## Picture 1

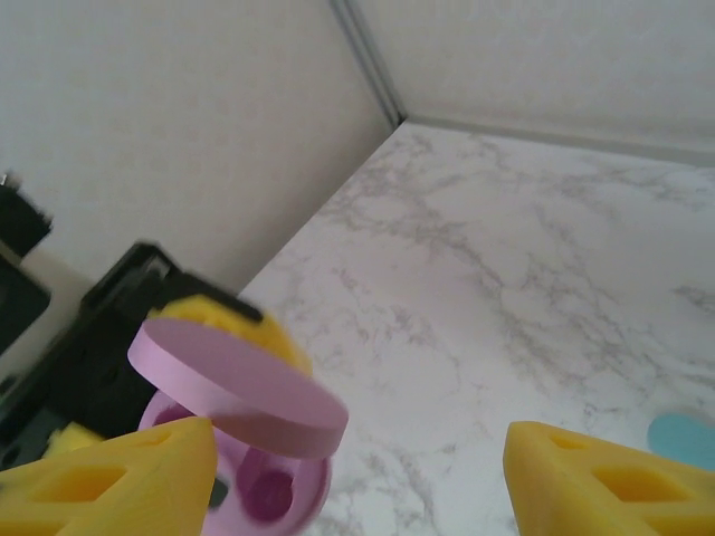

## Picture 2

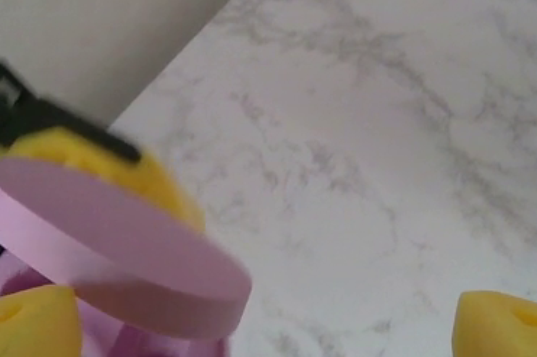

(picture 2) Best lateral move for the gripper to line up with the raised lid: left.
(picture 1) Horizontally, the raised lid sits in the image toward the left.
